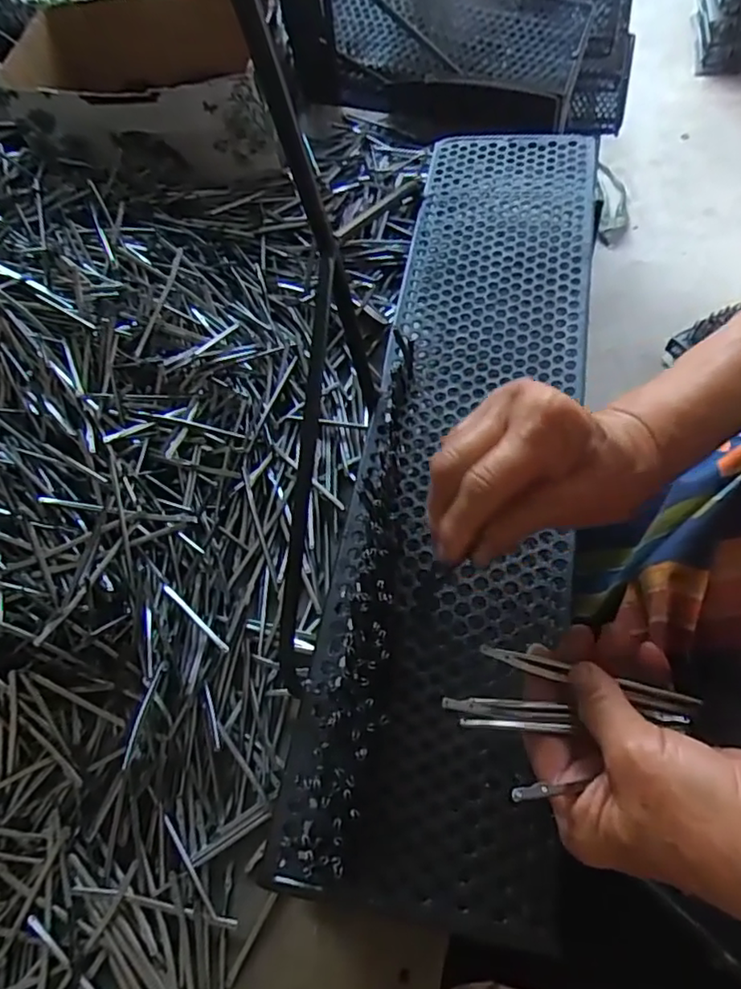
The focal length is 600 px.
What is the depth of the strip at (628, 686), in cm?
29.1
